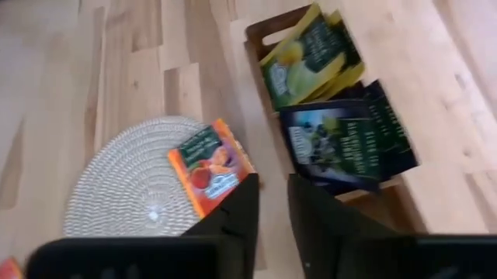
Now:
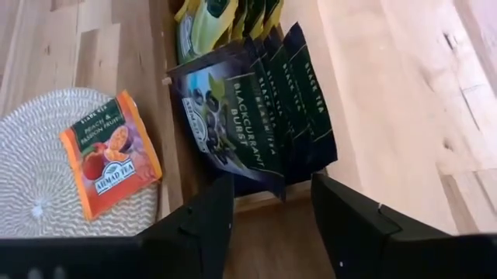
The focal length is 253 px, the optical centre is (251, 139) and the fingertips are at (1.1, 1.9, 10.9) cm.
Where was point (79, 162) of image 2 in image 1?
[187, 175]
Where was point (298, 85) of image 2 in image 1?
[384, 119]
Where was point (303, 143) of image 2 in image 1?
[390, 156]
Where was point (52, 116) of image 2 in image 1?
[153, 139]
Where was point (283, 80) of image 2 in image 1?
[372, 117]
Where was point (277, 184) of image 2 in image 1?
[370, 185]
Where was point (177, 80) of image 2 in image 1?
[287, 115]
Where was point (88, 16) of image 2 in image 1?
[167, 57]
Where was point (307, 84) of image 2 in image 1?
[388, 119]
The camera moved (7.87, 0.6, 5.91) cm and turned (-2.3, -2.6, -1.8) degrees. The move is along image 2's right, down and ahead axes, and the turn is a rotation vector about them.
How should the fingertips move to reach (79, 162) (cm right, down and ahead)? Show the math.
Match in image 1: (187, 175)
Lens distortion: small
With the camera's turn undone = (187, 175) rotated by (2.3, 2.6, 1.8) degrees = (198, 163)
Shift in x = 198 - 79 = 119 px
Pixels from centre = 198 - 251 = -53 px
Depth = (focal length * move right - pixels from centre * move ahead) / shift = (253 * 7.87 - (-53) * 5.91) / 119 = (1991.11 - (-313.23)) / 119 = 2304.34 / 119 = 19.4 cm
Right of the camera ≈ -13.4 cm
Down from the camera ≈ 1.7 cm
From the fingertips = (right, down, depth) - fingertips = (-13.4, 1.7, 19.4) - (1.1, 1.9, 10.9) = (-14.5, -0.2, 8.5) cm
Between the fingers? no
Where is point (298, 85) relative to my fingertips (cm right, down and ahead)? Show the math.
Match in image 1: (384, 119)
Lens distortion: small
With the camera's turn undone = (384, 119) rotated by (2.3, 2.6, 1.8) degrees = (400, 113)
Shift in x = 400 - 298 = 102 px
Pixels from centre = 400 - 251 = 149 px
Depth = (focal length * move right - pixels from centre * move ahead) / shift = (253 * 7.87 - 149 * 5.91) / 102 = (1991.11 - 880.59) / 102 = 1110.52 / 102 = 10.9 cm
Right of the camera = (x - centre x) * depth / focal length = (298 - 251) * 10.9 / 253 = 2.0 cm
Down from the camera = (y - centre y) * depth / focal length = (85 - 139) * 10.9 / 253 = -2.3 cm
From the fingertips = (right, down, depth) - fingertips = (2.0, -2.3, 10.9) - (1.1, 1.9, 10.9) = (0.9, -4.2, 0.0) cm
Between the fingers? no
